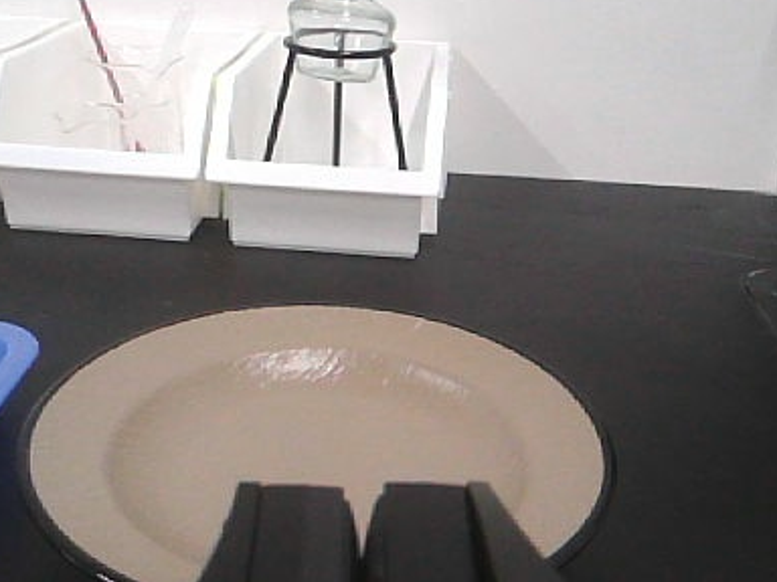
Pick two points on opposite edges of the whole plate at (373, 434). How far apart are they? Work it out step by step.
Physical size ≈ 21.8 cm
Endpoints: (31, 474), (585, 410)
Size in the image = √((585 - 31)² + (474 - 410)²) = 558 px
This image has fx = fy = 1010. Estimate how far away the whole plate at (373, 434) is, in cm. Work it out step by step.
Depth = focal length × physical size / size in the image = 1010 × 21.8 / 558 = 39.5 cm
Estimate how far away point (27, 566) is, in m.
0.39
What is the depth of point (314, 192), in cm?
66.0
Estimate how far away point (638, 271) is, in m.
0.68
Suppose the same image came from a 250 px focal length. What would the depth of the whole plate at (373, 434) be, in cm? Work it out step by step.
Depth = focal length × physical size / size in the image = 250 × 21.8 / 558 = 9.8 cm
